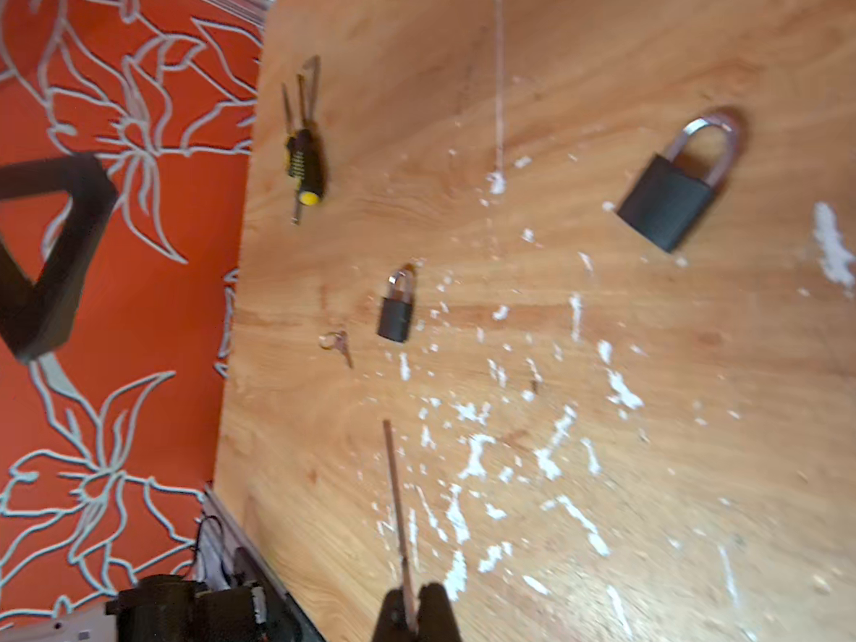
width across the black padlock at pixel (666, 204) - 3 cm.
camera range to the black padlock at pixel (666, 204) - 20 cm.
